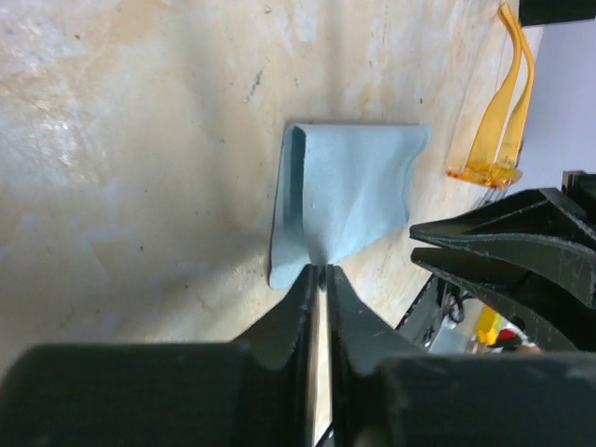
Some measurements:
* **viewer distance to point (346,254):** 201mm
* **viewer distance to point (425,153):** 269mm
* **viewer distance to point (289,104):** 137mm
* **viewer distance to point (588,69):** 567mm
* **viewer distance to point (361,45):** 163mm
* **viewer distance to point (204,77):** 105mm
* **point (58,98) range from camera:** 79mm
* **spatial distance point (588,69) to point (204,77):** 676mm
